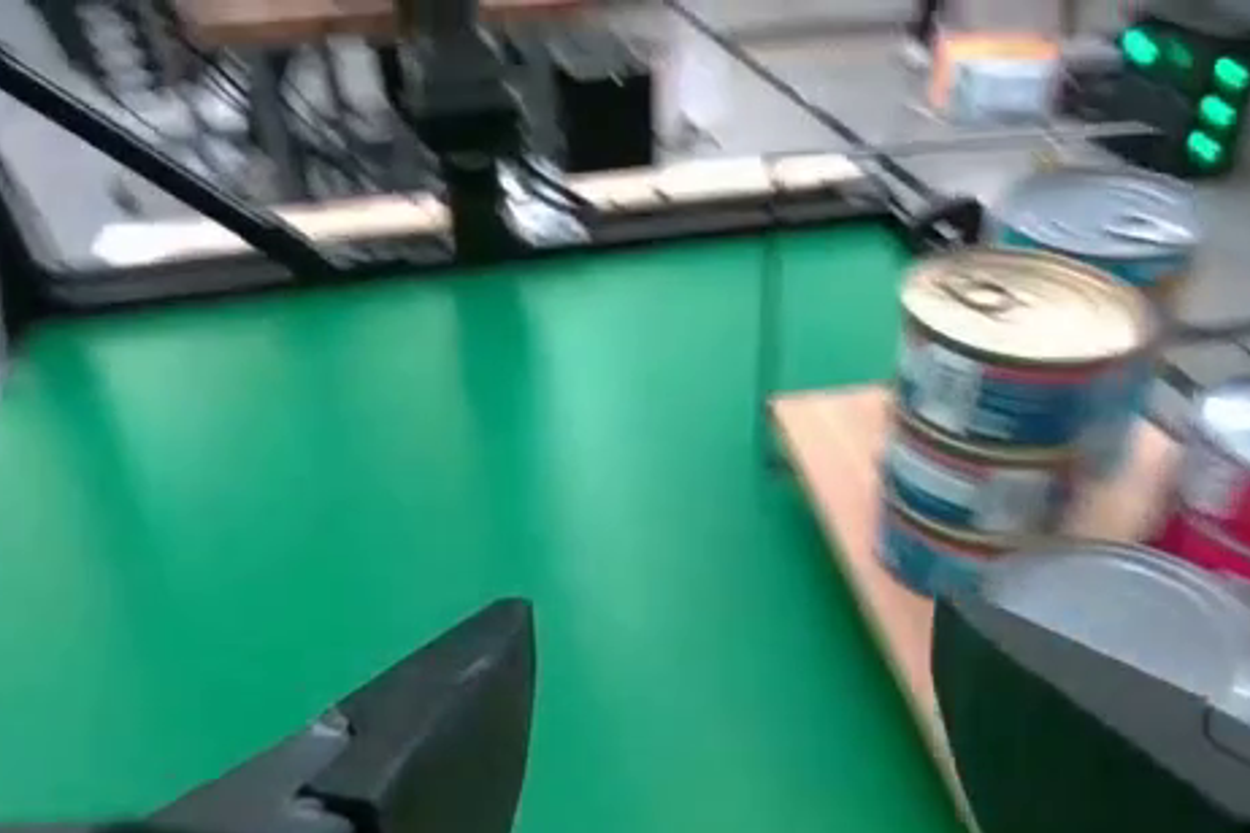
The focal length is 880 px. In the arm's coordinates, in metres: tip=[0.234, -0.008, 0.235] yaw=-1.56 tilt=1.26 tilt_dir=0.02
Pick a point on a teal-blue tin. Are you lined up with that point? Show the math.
Teal-blue tin: pixel (1113, 217)
Where the gripper would land if lowered vertically: below the image
Error right in the image ≈ 0.182 m
Error up in the image ≈ 0.284 m
Image right, in the arm's axes = (cos(yaw), sin(yaw)) = (cos(-1.56), sin(-1.56)) = (0.011, -1.000)
Image up, in the arm's axes = (-sin(yaw), cos(yaw)) = (1.000, 0.011)
Move = error right * image right + error up * image up = 0.182 * (0.011, -1.000) + 0.284 * (1.000, 0.011) = (0.286, -0.179) m
Target = tip + move = (0.234, -0.008) + (0.286, -0.179) = (0.520, -0.187) m
Distance to move = sqrt(0.286^2 + (-0.179)^2) = 0.337 m
Lined up (within 0.02 m)? 0.337 >= 0.02, so no
